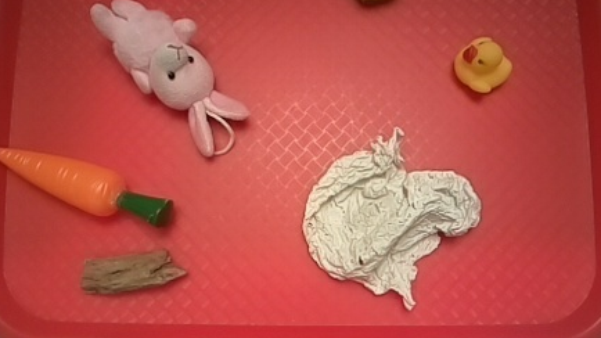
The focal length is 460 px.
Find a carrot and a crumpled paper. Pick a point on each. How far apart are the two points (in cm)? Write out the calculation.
Carrot: at (78, 183), depth ≈ 27.6 cm
Crumpled paper: at (384, 219), depth ≈ 27.2 cm
Difference across the image ≈ 18.7 cm
Depth difference = 27.6 − 27.2 = 0.4 cm
Straight-line distance = √(difference across the image² + depth difference²) = √(18.7² + 0.4²) = 18.7 cm
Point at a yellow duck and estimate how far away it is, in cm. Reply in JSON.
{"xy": [483, 65], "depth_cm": 27.2}
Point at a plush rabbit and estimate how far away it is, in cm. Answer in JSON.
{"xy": [165, 65], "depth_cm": 26.6}
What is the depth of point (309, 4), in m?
0.300
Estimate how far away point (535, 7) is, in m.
0.292
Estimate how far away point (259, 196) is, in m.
0.290
